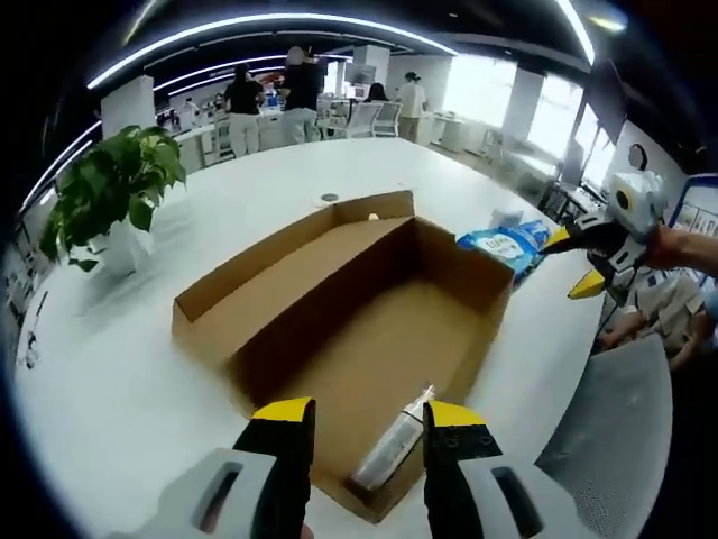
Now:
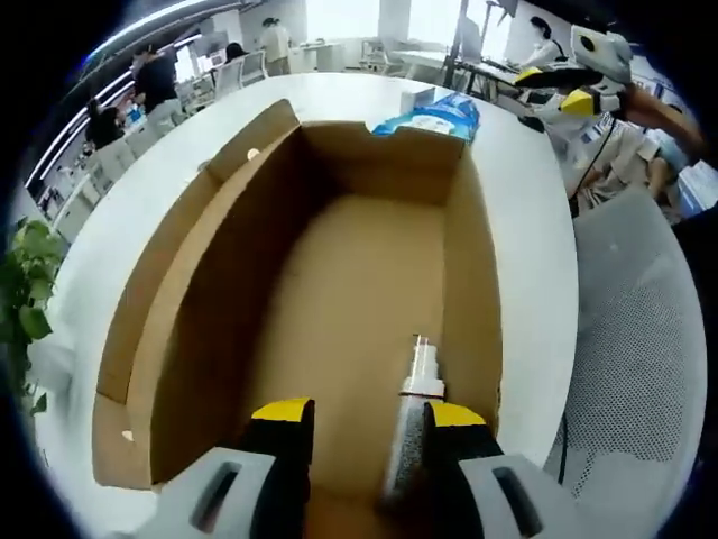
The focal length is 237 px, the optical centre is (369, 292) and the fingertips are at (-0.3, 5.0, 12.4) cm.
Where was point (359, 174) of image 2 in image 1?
[439, 265]
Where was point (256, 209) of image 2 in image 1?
[361, 263]
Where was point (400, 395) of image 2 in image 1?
[402, 412]
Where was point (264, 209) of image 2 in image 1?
[370, 265]
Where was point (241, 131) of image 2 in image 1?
[371, 197]
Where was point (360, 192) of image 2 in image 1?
[435, 280]
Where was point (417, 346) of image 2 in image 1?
[427, 390]
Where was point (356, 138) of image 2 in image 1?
[445, 242]
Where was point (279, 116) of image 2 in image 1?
[403, 202]
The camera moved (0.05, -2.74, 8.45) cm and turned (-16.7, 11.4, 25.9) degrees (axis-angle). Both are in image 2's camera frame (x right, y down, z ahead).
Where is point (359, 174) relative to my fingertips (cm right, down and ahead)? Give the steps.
In image 1: (439, 265)
Lens distortion: small
Corrected for the turn = (439, 265) rotated by (16.7, -11.4, -25.9) degrees = (360, 175)
Parallax in x = 360 - 359 = 1 px, too small to triangulate
Estimated depth: about 21.4 cm
Right of the camera: about -1.0 cm
Down from the camera: about -11.7 cm
Offset = (right, down, depth) - fingertips = (-1.0, -11.7, 21.4) - (-0.3, 5.0, 12.4) = (-0.7, -16.7, 9.0) cm
Is that point where the fingertips would close? no
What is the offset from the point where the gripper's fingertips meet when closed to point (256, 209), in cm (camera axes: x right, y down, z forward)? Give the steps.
In image 1: (361, 263)
Lens distortion: too large to triangulate
Estimated depth: about 15.1 cm
Right of the camera: about -8.3 cm
Down from the camera: about -6.1 cm
Offset = (right, down, depth) - fingertips = (-8.3, -6.1, 15.1) - (-0.3, 5.0, 12.4) = (-8.0, -11.1, 2.7) cm
Is that point where the fingertips would close? no
